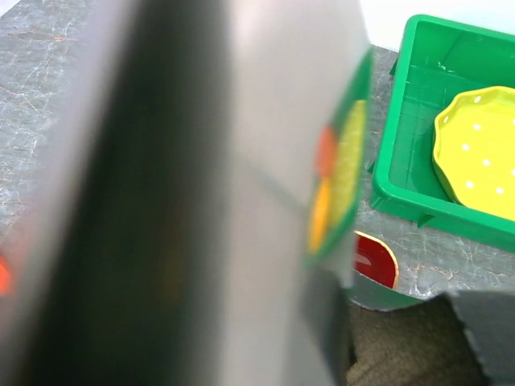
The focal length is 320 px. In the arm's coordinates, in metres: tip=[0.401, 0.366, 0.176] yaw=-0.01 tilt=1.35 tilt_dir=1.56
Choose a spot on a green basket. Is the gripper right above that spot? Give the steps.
Green basket: pixel (449, 58)
Going straight down, the gripper lands at: (251, 296)
Gap right in the image ≈ 0.245 m
Gap up in the image ≈ 0.275 m
Image right, in the arm's axes = (cos(yaw), sin(yaw)) = (cos(-0.01), sin(-0.01)) = (1.000, -0.010)
Image up, in the arm's axes = (-sin(yaw), cos(yaw)) = (0.010, 1.000)
Move = gap right × image right + gap up × image up = 0.245 × (1.000, -0.010) + 0.275 × (0.010, 1.000) = (0.248, 0.273) m
Target = tip + move = (0.401, 0.366) + (0.248, 0.273) = (0.649, 0.639) m
Length of the move = √(0.248² + 0.273²) = 0.369 m
Lined up (within 0.02 m)? 0.369 ≥ 0.02, so no
